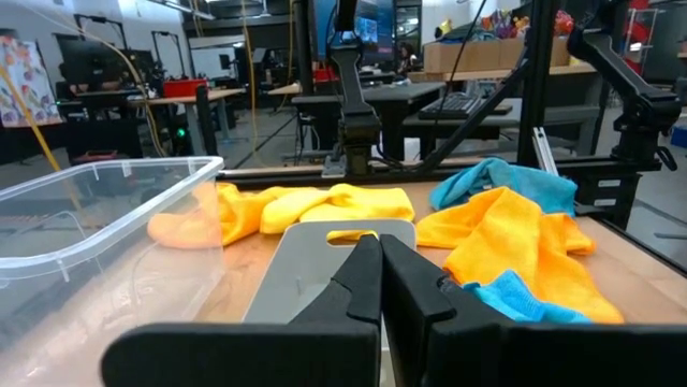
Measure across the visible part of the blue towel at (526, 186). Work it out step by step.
Physical size ~ 21.2 cm
Edge pixels: (441, 183), (576, 188)
Size in the image = sqrt((576 - 441)**2 + (188 - 183)**2) = 135 px
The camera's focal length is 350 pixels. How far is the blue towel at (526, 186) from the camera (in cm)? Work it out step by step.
Depth = focal length * physical size / size in the image = 350 * 21.2 / 135 = 55.0 cm
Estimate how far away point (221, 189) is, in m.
0.586
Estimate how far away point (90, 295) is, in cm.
23.7
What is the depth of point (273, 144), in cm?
499.0
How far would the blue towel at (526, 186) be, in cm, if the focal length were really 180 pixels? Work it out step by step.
Depth = focal length * physical size / size in the image = 180 * 21.2 / 135 = 28.3 cm
